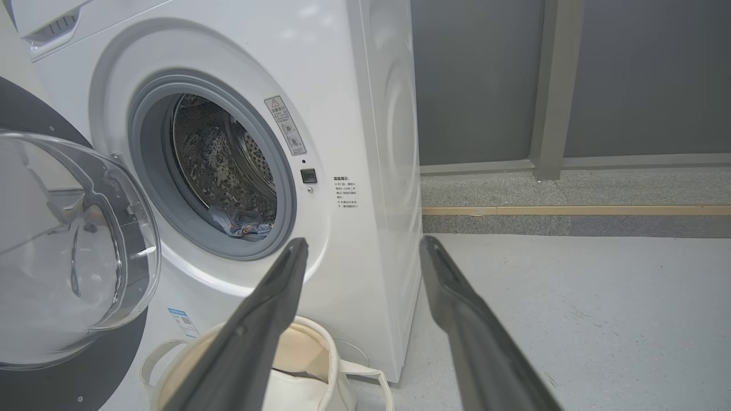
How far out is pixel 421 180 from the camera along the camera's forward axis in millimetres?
1333

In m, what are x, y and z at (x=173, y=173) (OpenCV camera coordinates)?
(-0.419, -0.118, 0.605)

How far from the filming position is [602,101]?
1.105 meters

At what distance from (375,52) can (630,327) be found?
2.851ft

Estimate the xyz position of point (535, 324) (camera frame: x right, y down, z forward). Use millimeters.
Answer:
(450, 258, 732)

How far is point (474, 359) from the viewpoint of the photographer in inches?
2.84

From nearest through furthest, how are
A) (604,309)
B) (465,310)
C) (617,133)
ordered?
(465,310) → (604,309) → (617,133)

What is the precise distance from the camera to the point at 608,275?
2.753ft

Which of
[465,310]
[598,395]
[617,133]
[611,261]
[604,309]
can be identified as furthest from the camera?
[617,133]

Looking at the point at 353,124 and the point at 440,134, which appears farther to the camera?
the point at 440,134

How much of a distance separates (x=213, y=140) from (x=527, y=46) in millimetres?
1206

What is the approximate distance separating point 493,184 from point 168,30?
1177 millimetres

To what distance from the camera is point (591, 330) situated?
689mm

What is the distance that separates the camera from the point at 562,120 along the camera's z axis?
1.070 m

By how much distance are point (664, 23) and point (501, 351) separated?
156.8 cm

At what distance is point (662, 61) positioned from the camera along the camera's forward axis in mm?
993

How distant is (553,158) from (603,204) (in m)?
0.272

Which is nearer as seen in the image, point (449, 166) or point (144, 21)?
point (144, 21)

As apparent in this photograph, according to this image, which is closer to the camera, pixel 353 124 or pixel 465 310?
pixel 465 310

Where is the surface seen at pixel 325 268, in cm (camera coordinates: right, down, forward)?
(-7.2, 7.4, 49.9)

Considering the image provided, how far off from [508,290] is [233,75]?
0.870m

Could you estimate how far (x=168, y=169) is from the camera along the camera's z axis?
0.596 meters

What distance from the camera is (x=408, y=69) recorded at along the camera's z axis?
0.660 m
